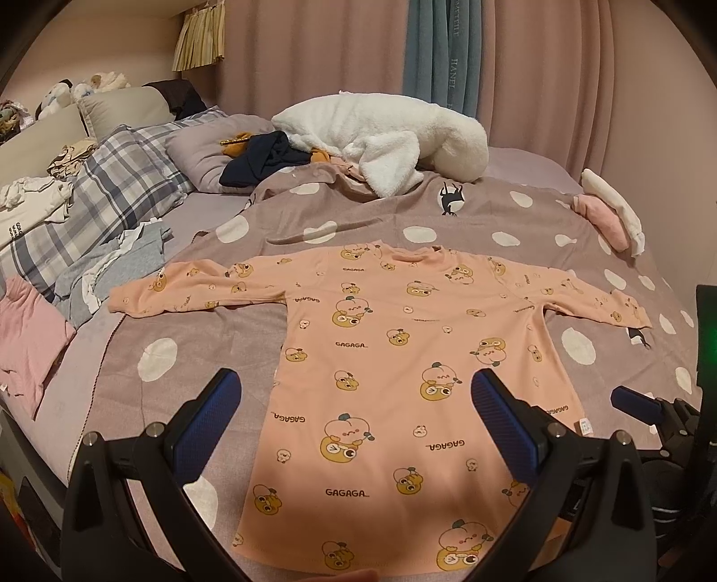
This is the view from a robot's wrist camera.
What distance is the spot at (502,333) from the camera at? Roughly is fine.
Around 12 inches.
Quick one: the spot at (235,218) or the spot at (344,351), which is farther out from the camera?
The spot at (235,218), I'd say.
The spot at (410,513) is how far from the camera? Roughly is fine.
Roughly 6 inches.
Tell me how far into the scene the spot at (140,317) sits, measured from the camera. Roughly is fine.
The camera is 12 inches from the spot at (140,317).
What is the depth separation between the spot at (252,228) and the spot at (259,186), the farther of the two? Roughly is fine.
That's about 4 inches.
